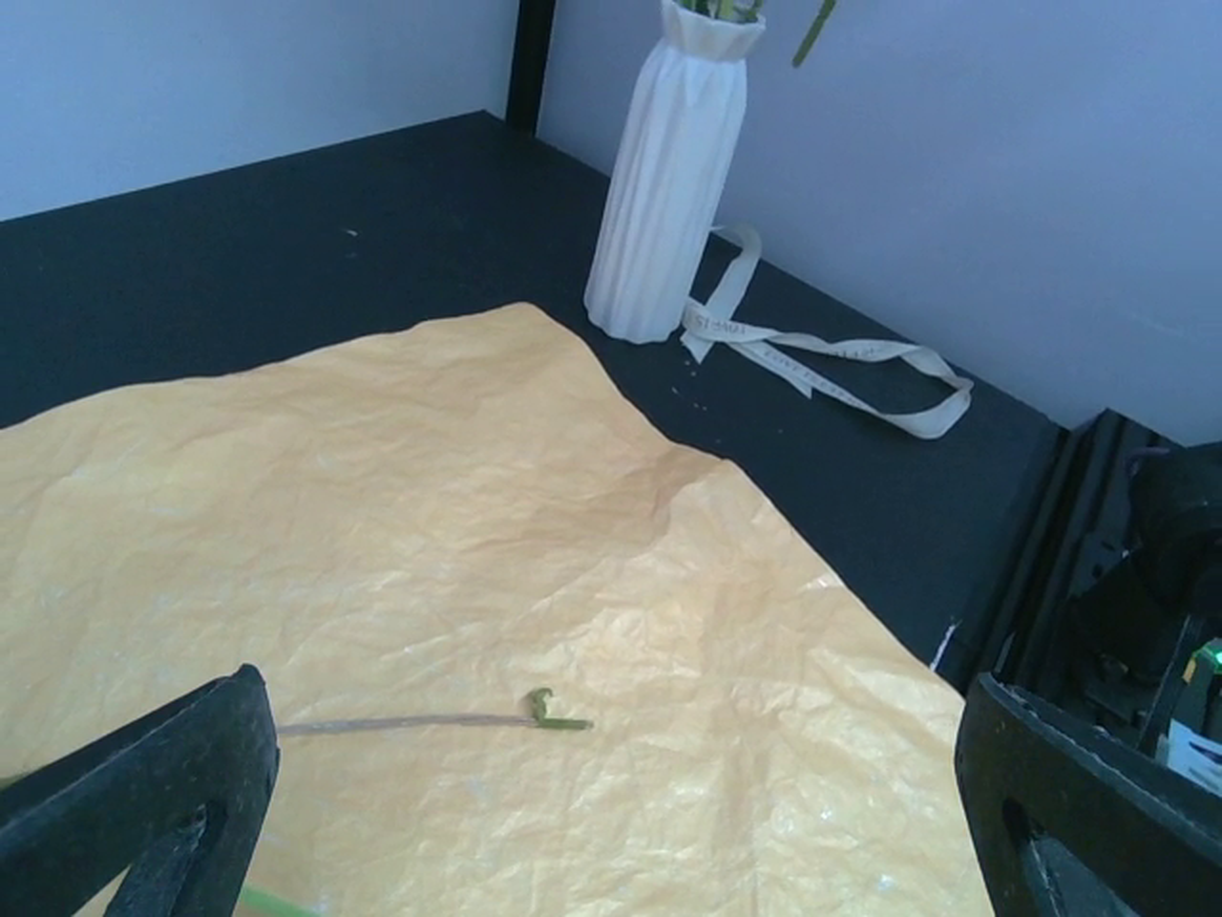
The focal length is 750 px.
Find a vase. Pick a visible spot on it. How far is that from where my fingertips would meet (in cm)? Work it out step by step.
Where the fingertips would meet: pixel (619, 722), depth: about 9.6 cm
Vase: pixel (690, 96), depth: about 47.8 cm
Ahead = object depth - fingertip depth = 47.8 - 9.6 = 38.2 cm
Right of the fingertips: about 4.8 cm
Down from the fingertips: about -26.8 cm
Distance = sqrt(ahead^2 + right^2 + down^2) = sqrt(38.2^2 + 4.8^2 + (-26.8)^2) = 46.9 cm
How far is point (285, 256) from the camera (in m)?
0.592
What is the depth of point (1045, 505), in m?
0.580
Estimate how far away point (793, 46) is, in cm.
70.6
